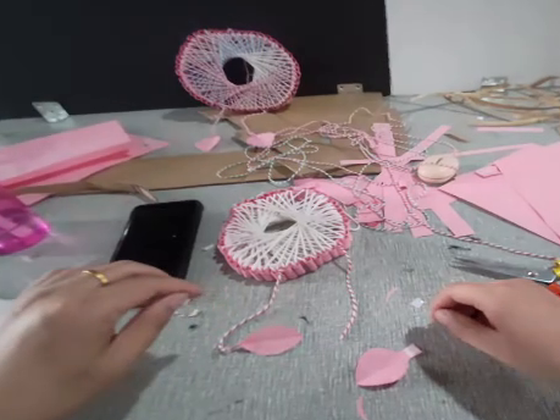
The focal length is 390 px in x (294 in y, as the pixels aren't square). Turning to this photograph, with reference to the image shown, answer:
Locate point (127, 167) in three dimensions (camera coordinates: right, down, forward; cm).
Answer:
(-21.0, -8.0, 68.1)

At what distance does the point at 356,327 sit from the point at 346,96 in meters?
0.653

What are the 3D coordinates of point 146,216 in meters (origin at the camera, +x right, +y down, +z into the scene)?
(-0.142, 0.013, 0.507)

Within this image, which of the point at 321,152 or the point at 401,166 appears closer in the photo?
the point at 401,166

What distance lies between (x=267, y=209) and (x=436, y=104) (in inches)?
18.55

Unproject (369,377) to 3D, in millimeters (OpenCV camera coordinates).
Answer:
(67, 171, 275)

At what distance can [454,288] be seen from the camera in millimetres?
247

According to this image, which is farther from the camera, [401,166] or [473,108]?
[473,108]

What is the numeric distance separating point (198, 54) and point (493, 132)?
1.712 ft

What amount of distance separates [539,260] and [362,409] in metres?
0.244

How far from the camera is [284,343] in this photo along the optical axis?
328mm

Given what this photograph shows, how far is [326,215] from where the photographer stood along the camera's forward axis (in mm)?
444

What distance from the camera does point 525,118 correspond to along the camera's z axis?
1.952 ft

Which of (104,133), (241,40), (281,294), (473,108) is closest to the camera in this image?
(281,294)

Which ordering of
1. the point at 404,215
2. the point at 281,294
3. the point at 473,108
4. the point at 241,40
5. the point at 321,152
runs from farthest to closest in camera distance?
the point at 241,40 → the point at 473,108 → the point at 321,152 → the point at 404,215 → the point at 281,294

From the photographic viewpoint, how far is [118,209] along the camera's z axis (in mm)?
584

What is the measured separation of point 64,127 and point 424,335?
2.899 feet

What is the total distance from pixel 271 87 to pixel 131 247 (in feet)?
1.528

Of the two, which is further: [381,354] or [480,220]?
[480,220]

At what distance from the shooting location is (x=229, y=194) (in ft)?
1.858

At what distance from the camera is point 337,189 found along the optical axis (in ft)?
1.683

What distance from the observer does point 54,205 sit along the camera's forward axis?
0.628 m

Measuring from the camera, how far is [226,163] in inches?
25.04
